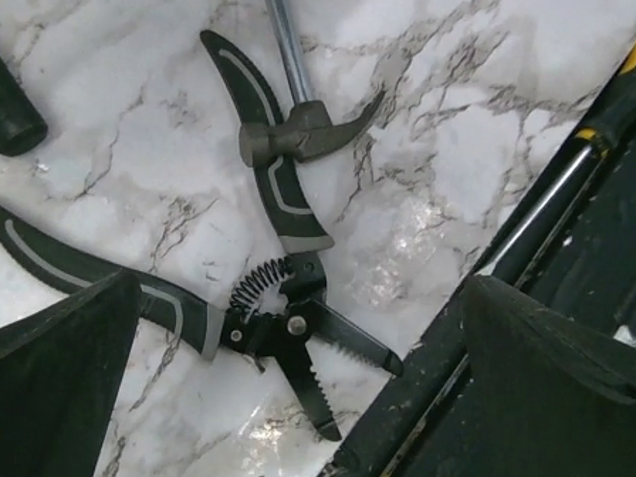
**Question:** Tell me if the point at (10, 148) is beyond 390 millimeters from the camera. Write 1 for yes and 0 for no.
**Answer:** 0

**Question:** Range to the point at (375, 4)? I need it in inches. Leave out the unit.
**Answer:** 10.0

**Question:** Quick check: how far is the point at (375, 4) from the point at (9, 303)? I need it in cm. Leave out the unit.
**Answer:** 20.1

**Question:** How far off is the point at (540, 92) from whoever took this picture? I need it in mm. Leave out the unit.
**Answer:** 265

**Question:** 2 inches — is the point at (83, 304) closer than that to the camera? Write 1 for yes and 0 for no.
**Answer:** 0

